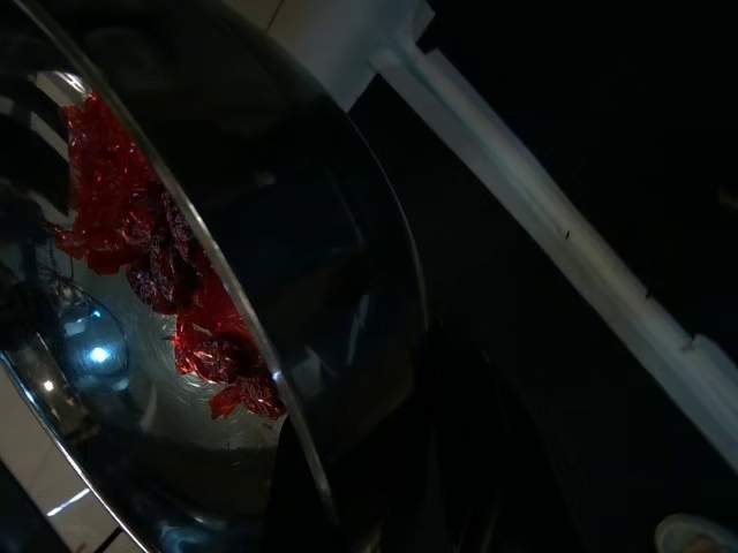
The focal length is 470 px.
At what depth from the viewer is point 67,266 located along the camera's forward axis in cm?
19.1

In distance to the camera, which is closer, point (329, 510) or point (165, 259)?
point (329, 510)

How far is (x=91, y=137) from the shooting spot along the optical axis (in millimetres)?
148

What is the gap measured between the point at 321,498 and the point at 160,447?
0.159 metres

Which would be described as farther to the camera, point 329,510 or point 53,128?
point 53,128

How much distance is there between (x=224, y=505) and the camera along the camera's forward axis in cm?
17.7

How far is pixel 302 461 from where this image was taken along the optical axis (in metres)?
0.068

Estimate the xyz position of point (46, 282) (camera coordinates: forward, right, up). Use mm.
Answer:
(194, -135, -3)

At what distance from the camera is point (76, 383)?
20.1cm

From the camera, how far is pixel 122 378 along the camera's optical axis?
0.653 feet

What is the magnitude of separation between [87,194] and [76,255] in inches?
0.93

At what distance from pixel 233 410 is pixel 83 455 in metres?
0.068

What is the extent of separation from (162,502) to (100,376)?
6.0 centimetres

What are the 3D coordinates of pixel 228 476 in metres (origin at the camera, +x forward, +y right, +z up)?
(0.181, -0.056, -0.078)

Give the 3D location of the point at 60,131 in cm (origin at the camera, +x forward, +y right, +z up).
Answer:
(15.8, -10.6, 4.9)

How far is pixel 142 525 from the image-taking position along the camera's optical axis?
0.174 m

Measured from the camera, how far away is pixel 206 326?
158mm

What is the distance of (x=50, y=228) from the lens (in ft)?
0.597

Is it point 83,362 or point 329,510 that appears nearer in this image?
point 329,510

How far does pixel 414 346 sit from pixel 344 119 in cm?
4.3

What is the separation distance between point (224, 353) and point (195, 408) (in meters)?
0.046
